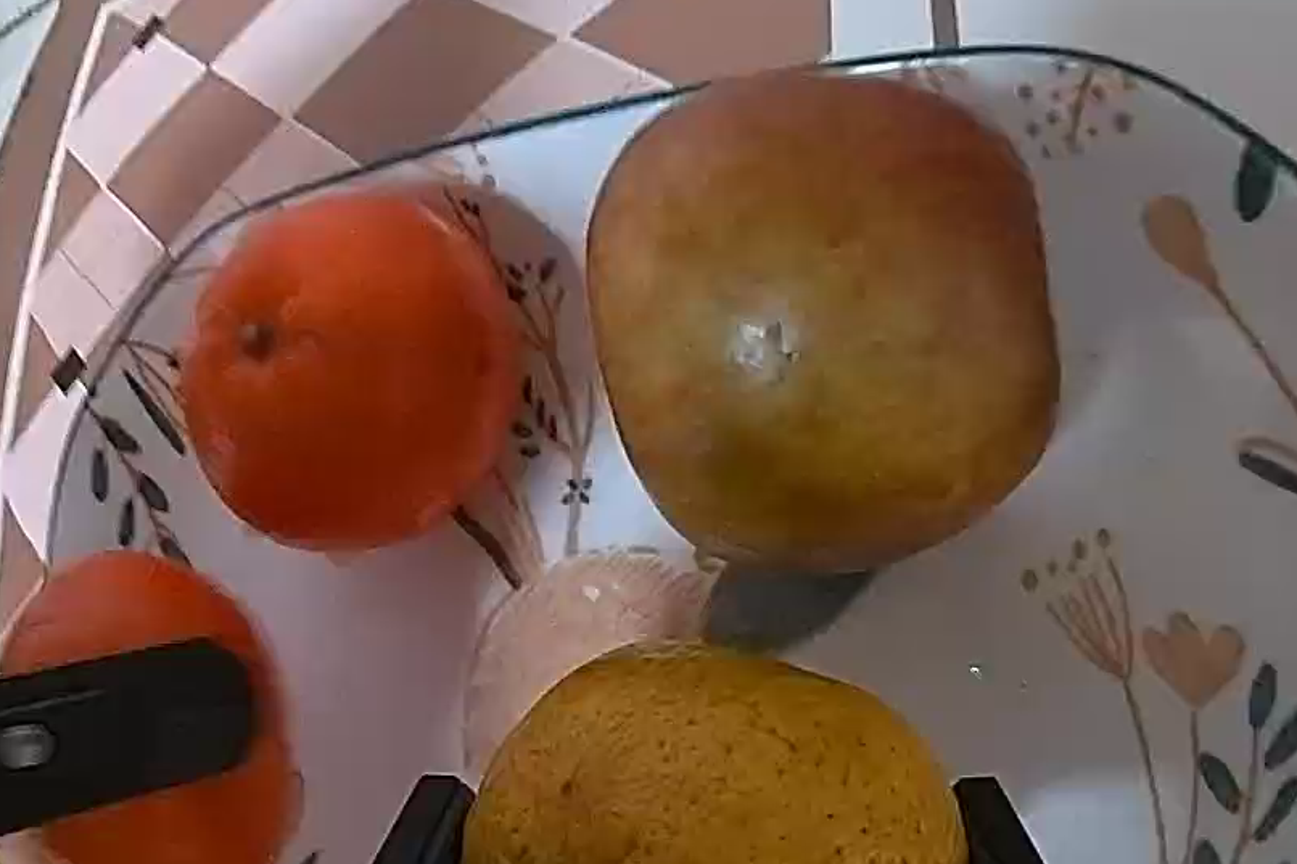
Question: If the dark orange at x=358, y=353 slides left in the image, does the sideways gap between it and the brownish-green fruit at x=813, y=259 get smaller?
Answer: no

Question: If motion from the brownish-green fruit at x=813, y=259's position to the dark orange at x=358, y=353's position continued one more equal step, would it end up to the right or left of the dark orange at x=358, y=353?
Answer: left

